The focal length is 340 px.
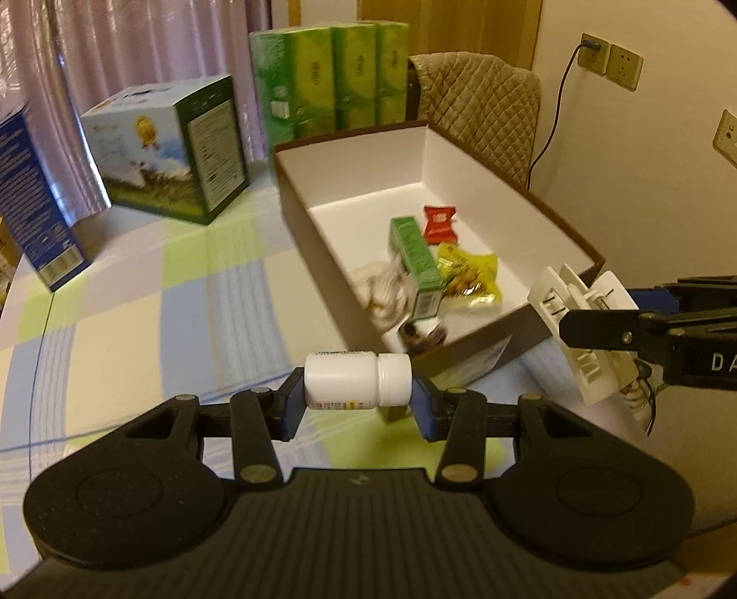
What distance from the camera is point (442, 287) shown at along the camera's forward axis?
0.343 meters

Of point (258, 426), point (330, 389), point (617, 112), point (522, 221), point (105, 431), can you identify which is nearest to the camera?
point (258, 426)

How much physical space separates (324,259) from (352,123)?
1.004ft

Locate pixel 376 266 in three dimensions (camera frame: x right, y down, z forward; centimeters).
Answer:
(1.4, -2.9, 35.4)

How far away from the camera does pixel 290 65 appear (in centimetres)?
36.8

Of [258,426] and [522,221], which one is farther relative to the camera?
[522,221]

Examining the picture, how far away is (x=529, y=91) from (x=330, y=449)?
89.9 cm

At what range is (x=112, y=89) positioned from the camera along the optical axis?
34.66 inches

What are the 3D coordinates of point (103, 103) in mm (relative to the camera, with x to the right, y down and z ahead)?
(-447, -329, 396)

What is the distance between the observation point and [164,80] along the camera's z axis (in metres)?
0.988

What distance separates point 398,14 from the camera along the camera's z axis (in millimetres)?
499

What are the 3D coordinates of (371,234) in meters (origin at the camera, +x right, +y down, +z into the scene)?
(0.012, -0.082, 0.473)

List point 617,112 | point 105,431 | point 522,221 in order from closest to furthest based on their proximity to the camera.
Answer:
point 105,431
point 522,221
point 617,112

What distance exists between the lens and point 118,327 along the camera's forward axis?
0.359 m

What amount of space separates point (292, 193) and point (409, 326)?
0.187 meters

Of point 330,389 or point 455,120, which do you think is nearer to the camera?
point 330,389

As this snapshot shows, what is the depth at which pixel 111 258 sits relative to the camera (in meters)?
0.439

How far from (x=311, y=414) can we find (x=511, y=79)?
0.827m

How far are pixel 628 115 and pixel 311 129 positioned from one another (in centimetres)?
70.0

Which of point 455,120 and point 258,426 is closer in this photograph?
point 258,426

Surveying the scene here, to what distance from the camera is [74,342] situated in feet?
1.106

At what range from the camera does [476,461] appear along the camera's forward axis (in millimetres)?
63

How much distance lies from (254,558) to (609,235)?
3.155 ft
